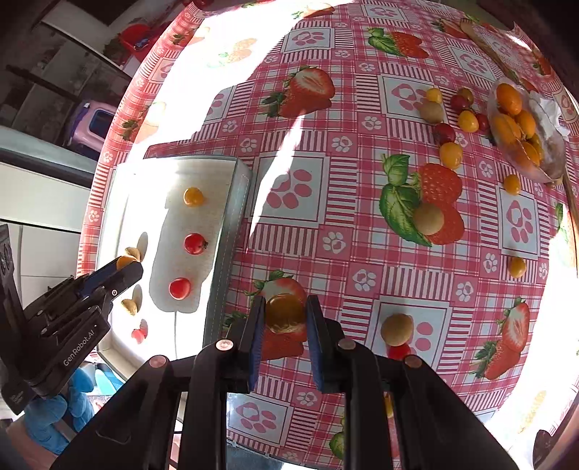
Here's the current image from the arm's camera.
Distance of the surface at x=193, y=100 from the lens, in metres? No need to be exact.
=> 0.25
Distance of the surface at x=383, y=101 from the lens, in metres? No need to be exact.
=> 0.18
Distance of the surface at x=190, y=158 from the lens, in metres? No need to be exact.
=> 0.20
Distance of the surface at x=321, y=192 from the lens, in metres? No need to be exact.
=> 0.19
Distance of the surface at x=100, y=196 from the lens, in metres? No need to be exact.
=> 0.24
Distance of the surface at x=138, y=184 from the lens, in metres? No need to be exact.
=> 0.26
